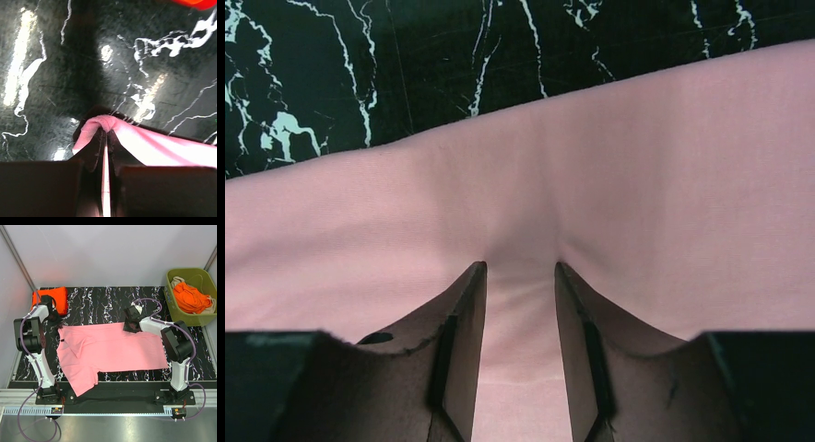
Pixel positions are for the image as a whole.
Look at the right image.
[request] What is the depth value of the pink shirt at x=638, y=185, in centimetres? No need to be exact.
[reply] 13 centimetres
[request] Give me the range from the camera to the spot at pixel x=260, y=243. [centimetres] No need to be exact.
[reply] 17 centimetres
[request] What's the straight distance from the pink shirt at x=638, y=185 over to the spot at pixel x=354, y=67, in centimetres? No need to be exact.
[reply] 12 centimetres
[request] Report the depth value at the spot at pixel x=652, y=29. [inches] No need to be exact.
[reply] 5 inches
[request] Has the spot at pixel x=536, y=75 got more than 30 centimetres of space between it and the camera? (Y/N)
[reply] N
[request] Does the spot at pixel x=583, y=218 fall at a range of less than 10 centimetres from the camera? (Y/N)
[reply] N
